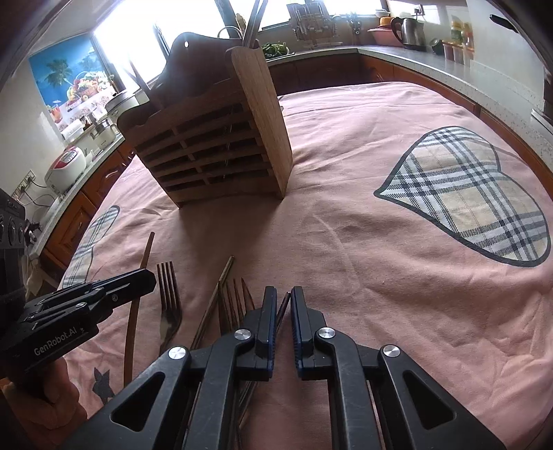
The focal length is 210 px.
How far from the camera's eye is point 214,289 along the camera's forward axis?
15.2cm

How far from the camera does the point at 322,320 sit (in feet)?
0.302

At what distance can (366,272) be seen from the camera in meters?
0.128

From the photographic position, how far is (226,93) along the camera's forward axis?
119 millimetres

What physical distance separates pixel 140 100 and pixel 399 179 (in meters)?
2.324

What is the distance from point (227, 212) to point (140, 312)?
130mm

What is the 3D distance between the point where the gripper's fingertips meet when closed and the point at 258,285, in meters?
0.023

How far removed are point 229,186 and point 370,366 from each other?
0.186 meters

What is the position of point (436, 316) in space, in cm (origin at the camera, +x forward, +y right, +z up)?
(9.4, 9.1, -4.6)

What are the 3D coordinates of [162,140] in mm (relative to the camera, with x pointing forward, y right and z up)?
(160, -110, 90)

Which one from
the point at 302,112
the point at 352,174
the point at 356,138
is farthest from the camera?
the point at 302,112

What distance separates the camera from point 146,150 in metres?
0.172

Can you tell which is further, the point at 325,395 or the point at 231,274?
the point at 231,274

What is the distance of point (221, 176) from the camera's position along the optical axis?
0.192m

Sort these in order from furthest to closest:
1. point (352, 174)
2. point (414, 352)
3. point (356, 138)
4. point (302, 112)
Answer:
point (302, 112)
point (356, 138)
point (352, 174)
point (414, 352)

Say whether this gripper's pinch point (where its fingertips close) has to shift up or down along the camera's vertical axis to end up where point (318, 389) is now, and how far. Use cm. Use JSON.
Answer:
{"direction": "down", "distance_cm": 4.5}

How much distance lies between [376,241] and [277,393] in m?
0.117

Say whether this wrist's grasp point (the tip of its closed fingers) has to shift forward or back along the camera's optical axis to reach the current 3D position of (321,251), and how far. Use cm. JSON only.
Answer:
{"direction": "forward", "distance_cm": 1.9}

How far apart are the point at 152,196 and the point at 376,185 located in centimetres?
30.4

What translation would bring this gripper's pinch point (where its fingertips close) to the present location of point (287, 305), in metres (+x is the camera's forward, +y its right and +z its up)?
(0.000, 0.003, -0.006)

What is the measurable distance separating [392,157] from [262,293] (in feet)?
0.597

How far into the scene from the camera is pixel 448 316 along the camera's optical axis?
0.299 feet

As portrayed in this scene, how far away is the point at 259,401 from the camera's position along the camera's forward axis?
0.311 feet

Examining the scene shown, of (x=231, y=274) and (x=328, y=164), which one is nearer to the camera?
(x=231, y=274)

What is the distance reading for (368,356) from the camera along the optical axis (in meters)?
0.068

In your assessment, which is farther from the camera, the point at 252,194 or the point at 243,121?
the point at 252,194

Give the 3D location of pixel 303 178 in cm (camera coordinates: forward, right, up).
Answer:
(20.4, 2.2, 5.8)
